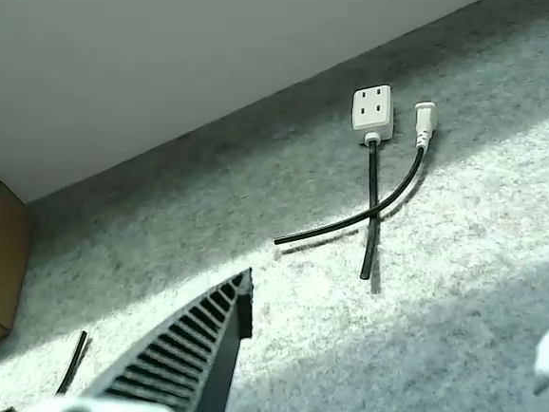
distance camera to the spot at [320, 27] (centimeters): 42.5
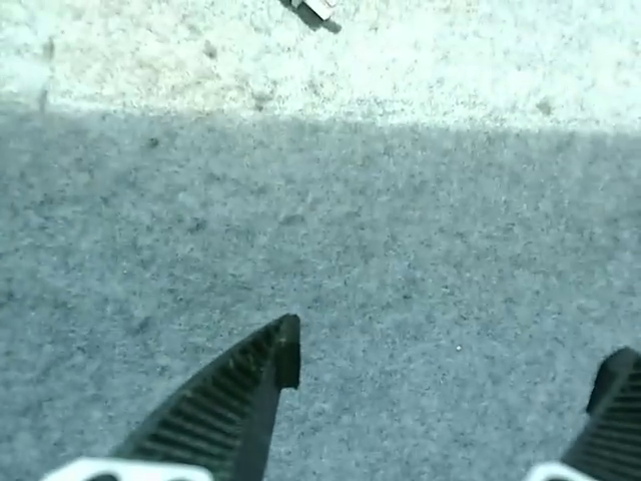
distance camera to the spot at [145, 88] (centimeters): 21.6
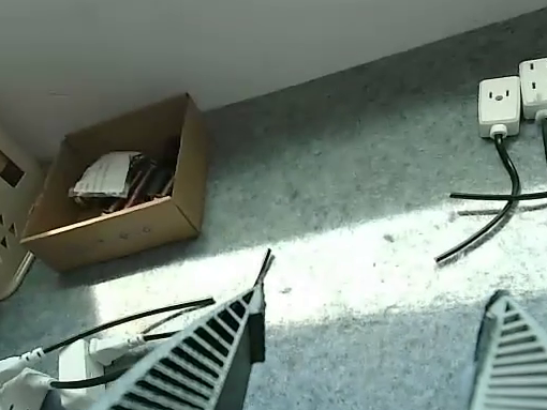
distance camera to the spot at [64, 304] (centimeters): 42.8
